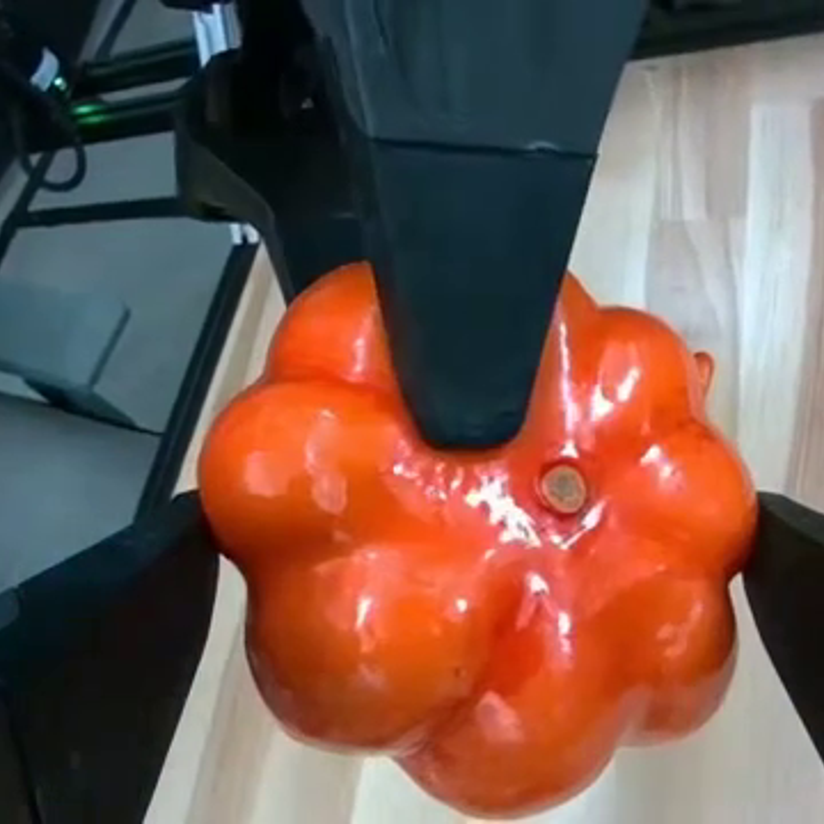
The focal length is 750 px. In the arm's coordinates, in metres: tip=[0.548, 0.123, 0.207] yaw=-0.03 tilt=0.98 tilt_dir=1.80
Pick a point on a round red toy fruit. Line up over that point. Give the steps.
Round red toy fruit: at (493, 626)
Going straight down, the gripper lands at: (498, 532)
Error right in the picture ≈ 0.004 m
Error up in the picture ≈ -0.018 m
Picture right, in the arm's axes = (cos(yaw), sin(yaw)) = (cos(-0.03), sin(-0.03)) = (1.000, -0.030)
Picture up, in the arm's axes = (-sin(yaw), cos(yaw)) = (0.030, 1.000)
Move = error right × picture right + error up × picture up = 0.004 × (1.000, -0.030) + (-0.018) × (0.030, 1.000) = (0.003, -0.018) m
Goal = tip + move = (0.548, 0.123) + (0.003, -0.018) = (0.551, 0.105) m
Distance to move = √(0.003² + (-0.018)²) = 0.018 m
Lined up to begin with (within 0.02 m)? 0.018 < 0.02, so yes
